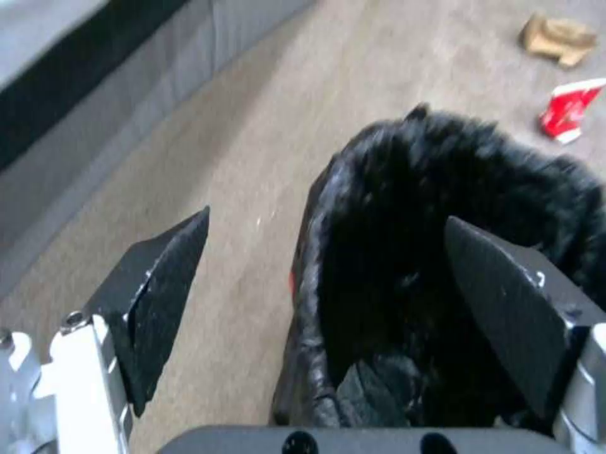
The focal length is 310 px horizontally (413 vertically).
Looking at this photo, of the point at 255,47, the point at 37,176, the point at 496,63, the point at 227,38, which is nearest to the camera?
the point at 37,176

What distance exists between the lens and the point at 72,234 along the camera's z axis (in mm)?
446

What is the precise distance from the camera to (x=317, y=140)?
2.007ft

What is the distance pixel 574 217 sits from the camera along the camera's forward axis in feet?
0.783

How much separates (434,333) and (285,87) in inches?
18.86

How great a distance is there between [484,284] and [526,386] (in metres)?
0.027

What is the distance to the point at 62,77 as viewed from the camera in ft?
0.929

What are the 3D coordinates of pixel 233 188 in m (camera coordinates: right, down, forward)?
(-0.120, -0.048, 0.531)

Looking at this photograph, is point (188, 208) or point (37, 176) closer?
point (37, 176)

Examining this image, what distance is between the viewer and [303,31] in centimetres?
77.0

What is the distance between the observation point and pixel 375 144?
235mm

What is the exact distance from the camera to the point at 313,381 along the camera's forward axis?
15.0 cm

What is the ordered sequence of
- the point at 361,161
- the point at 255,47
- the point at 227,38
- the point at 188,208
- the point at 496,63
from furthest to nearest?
the point at 496,63
the point at 255,47
the point at 227,38
the point at 188,208
the point at 361,161

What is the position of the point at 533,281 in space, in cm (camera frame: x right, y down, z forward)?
(6.7, 1.2, 8.9)

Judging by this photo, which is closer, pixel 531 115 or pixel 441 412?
pixel 441 412

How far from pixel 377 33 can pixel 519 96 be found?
1.233 feet

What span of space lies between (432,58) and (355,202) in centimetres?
69.6

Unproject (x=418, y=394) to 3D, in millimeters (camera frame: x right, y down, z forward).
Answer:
(153, 166, 403)

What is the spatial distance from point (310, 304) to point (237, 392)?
0.913 ft

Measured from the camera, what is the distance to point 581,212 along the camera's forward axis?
0.236 m

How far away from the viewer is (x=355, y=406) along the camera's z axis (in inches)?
15.53

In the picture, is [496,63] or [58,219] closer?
[58,219]

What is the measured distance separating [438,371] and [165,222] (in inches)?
16.60
